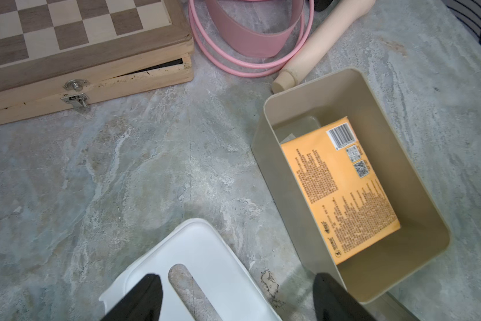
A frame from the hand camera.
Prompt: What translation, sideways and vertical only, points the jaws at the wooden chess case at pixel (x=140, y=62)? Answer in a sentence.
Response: Shift it 114 mm to the left and 93 mm up.

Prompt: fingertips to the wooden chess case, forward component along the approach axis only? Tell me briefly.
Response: Still 201 mm.

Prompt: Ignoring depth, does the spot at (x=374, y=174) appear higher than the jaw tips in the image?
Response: Yes.

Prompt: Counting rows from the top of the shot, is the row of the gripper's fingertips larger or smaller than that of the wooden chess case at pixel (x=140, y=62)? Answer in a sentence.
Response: The row number is larger for the gripper's fingertips.

